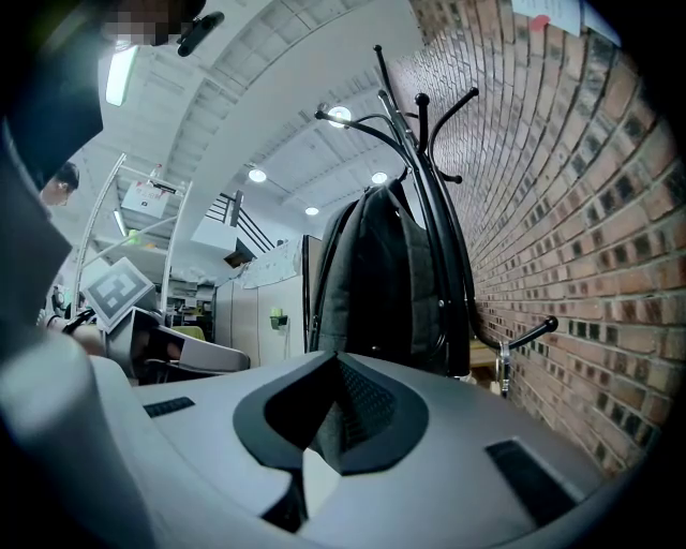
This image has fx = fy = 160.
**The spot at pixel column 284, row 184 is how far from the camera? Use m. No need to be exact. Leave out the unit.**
5.21

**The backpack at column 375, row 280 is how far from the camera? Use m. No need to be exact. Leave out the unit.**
0.20

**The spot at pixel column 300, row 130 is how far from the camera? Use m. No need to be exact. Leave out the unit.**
3.36

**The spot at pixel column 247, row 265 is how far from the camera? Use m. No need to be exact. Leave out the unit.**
2.20

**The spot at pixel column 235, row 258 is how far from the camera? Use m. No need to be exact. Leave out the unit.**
3.68

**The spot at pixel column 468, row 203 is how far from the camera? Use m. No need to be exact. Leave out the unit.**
1.11

